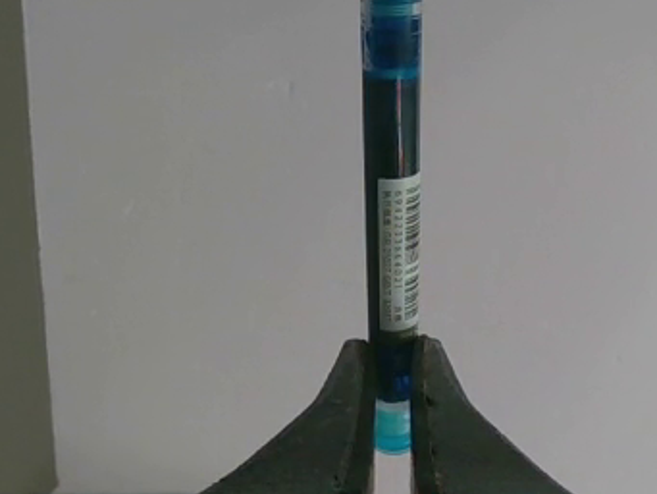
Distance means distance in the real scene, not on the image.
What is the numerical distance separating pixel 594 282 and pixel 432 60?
200 mm

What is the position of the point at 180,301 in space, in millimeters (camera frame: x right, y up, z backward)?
(-111, -42, -590)

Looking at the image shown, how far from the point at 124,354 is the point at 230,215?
0.511ft

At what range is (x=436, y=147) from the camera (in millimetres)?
508

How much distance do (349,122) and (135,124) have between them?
0.480 feet

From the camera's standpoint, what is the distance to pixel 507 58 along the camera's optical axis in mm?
475

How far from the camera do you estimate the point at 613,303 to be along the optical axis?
53.8cm

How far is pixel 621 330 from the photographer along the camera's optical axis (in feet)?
1.794

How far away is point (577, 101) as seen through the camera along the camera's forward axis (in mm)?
480

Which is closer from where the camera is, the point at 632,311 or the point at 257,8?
the point at 257,8

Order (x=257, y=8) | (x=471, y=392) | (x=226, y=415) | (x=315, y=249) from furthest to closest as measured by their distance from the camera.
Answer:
(x=226, y=415) > (x=471, y=392) > (x=315, y=249) > (x=257, y=8)

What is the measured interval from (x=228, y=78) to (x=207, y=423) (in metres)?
0.291

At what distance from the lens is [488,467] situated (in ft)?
0.276

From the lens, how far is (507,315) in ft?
1.826

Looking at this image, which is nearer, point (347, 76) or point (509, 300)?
point (347, 76)

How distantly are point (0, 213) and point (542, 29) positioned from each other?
0.371 m

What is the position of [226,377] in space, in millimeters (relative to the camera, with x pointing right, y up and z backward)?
(-80, -104, -617)

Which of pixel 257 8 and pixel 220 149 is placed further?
pixel 220 149

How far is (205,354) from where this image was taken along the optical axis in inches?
23.99

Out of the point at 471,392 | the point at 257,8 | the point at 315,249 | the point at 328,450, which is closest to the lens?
the point at 328,450

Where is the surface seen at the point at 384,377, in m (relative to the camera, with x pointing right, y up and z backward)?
(0.010, -0.022, -0.126)

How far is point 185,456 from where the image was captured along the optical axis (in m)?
0.659

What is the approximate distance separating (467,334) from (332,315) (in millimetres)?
104
